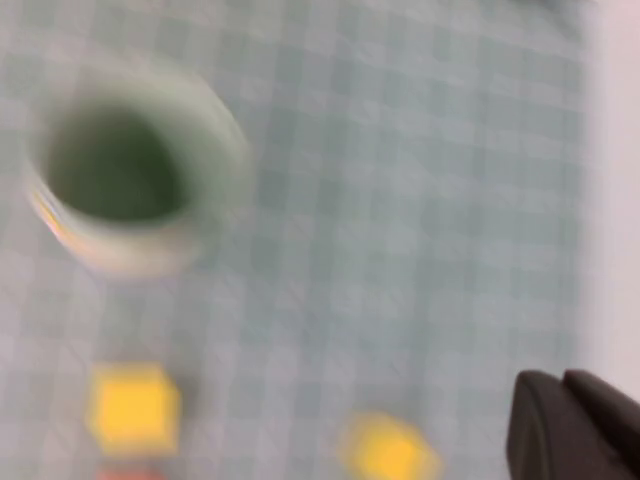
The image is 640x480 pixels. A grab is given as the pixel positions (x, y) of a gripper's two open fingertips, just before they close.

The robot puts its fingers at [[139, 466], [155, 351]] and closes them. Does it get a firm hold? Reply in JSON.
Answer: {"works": true}

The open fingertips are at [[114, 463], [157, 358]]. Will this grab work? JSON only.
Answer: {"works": true}

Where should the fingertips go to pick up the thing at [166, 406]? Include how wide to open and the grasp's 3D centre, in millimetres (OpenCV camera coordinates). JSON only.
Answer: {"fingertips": [[74, 408], [190, 405]], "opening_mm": 62, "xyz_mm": [-100, 89, 340]}

